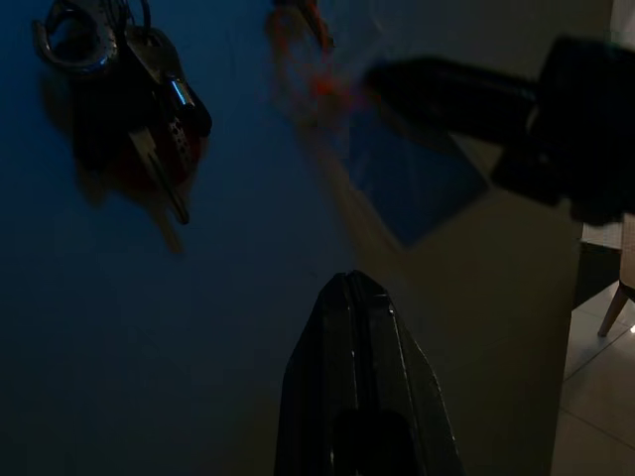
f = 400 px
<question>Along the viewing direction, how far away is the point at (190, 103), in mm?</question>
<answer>approximately 144mm</answer>
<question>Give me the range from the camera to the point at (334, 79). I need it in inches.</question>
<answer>approximately 8.0in</answer>
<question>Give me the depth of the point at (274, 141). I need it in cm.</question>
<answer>approximately 19.2cm</answer>
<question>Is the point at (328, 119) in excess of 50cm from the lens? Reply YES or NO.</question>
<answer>NO</answer>
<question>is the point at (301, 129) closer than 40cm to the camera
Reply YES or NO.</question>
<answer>YES</answer>
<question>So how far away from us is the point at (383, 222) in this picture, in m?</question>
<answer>approximately 0.238m</answer>
